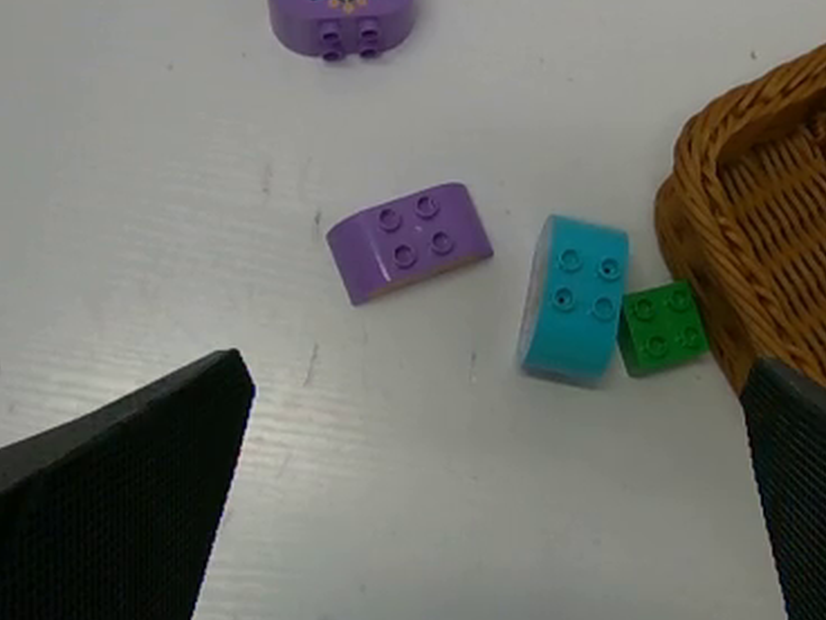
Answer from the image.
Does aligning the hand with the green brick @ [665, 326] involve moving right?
yes
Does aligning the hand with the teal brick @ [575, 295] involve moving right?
yes
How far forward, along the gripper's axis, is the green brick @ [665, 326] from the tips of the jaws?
~130 mm
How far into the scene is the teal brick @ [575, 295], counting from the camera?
~333 mm
